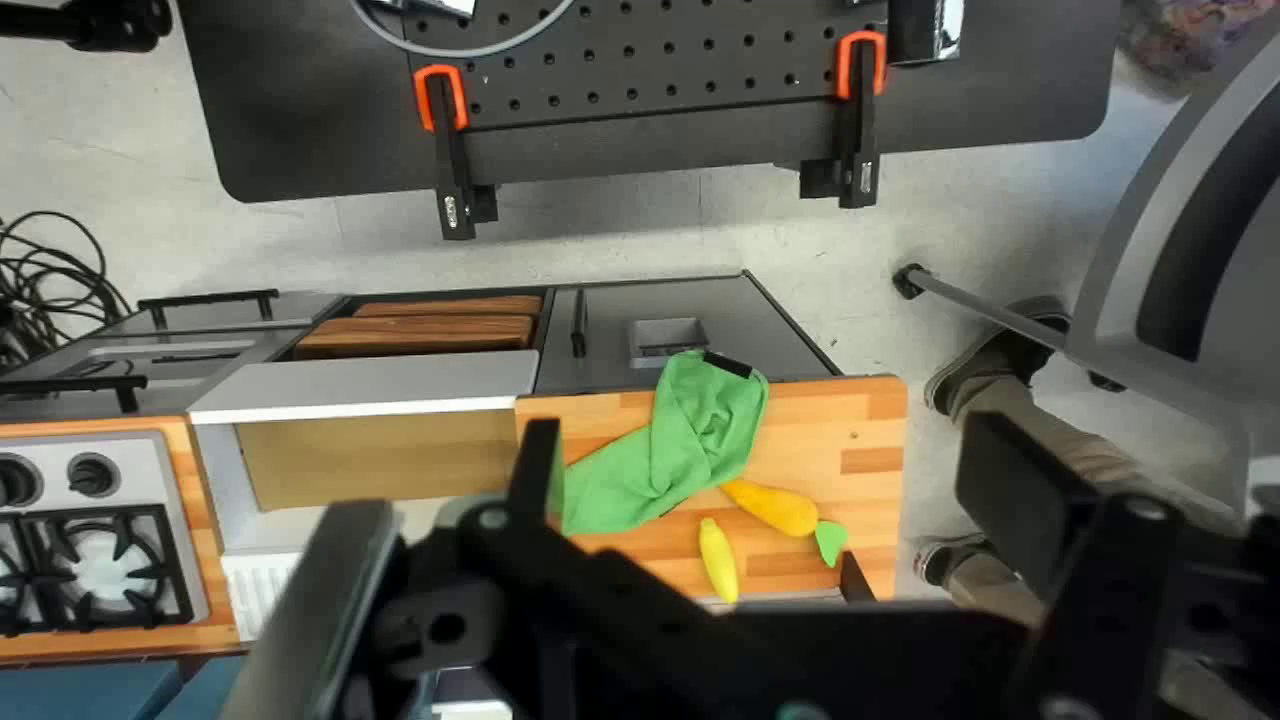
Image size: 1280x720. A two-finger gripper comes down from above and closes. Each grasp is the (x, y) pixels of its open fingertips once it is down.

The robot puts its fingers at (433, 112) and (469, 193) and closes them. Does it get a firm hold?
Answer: No

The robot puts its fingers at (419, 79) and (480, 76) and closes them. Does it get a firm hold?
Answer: No

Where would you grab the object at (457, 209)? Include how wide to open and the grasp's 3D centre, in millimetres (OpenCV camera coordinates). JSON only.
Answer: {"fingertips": [[426, 156], [472, 153]], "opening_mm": 37, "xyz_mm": [-150, -163, 583]}

